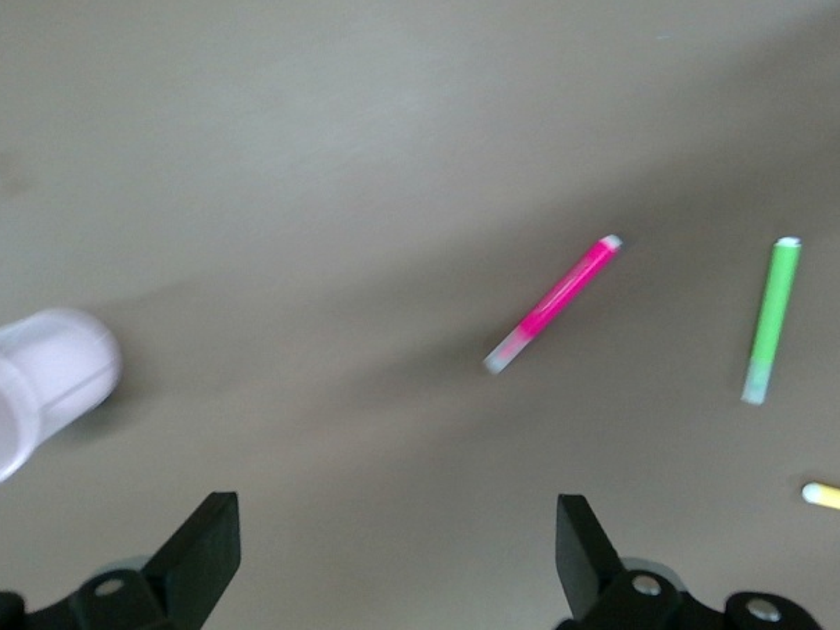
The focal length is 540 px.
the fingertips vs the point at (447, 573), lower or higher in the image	higher
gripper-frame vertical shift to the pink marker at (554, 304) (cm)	4.0 up
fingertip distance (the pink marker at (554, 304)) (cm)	26.5
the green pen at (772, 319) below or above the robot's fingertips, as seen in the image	above
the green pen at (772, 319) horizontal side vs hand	right
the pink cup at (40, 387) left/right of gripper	left
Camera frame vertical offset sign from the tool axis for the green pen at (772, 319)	up
